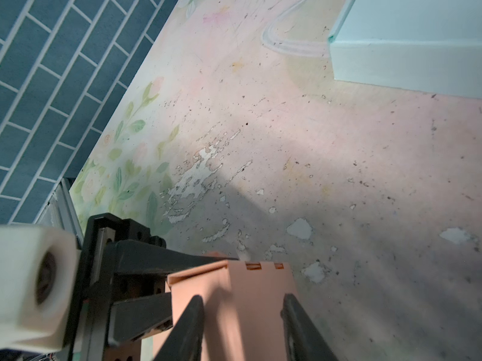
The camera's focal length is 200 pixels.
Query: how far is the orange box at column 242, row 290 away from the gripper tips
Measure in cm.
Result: 0.7 centimeters
